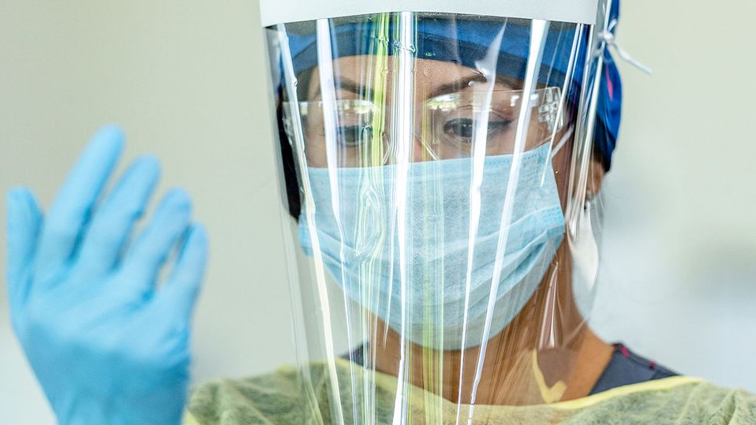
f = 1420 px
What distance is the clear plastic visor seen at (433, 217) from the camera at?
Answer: The camera is 77.3 cm from the clear plastic visor seen at (433, 217).
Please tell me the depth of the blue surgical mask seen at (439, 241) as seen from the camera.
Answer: Roughly 77.2 cm.
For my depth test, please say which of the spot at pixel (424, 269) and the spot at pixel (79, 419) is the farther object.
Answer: I think the spot at pixel (424, 269).
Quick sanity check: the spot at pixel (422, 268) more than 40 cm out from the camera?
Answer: yes
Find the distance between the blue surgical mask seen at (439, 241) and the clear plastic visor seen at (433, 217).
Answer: ~1.4 cm
